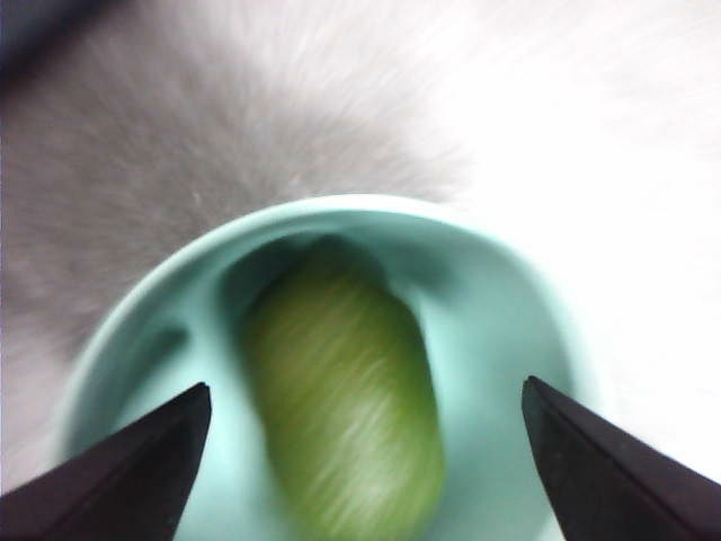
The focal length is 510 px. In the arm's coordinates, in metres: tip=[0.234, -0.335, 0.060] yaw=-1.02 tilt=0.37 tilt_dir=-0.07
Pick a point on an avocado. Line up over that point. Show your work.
Avocado: at (344, 399)
Going straight down, the gripper lands at: (373, 393)
Error right in the picture ≈ -0.008 m
Error up in the picture ≈ -0.001 m
Picture right, in the arm's axes = (cos(yaw), sin(yaw)) = (cos(-1.02), sin(-1.02)) = (0.523, -0.852)
Picture up, in the arm's axes = (-sin(yaw), cos(yaw)) = (0.852, 0.523)
Move = error right * picture right + error up * picture up = -0.008 * (0.523, -0.852) + (-0.001) * (0.852, 0.523) = (-0.005, 0.006) m
New position = tip + move = (0.234, -0.335) + (-0.005, 0.006) = (0.229, -0.329) m
Distance to move = sqrt((-0.005)^2 + 0.006^2) = 0.008 m
Already lined up (within 0.02 m)? 0.008 < 0.02, so yes
